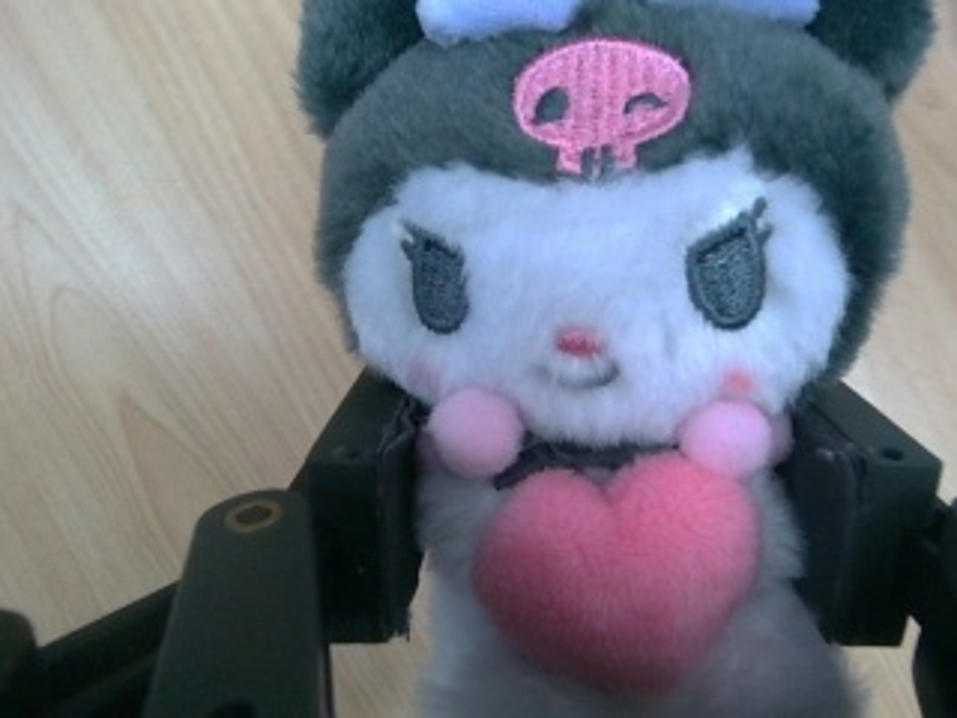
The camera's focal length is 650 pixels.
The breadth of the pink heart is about 3 cm.
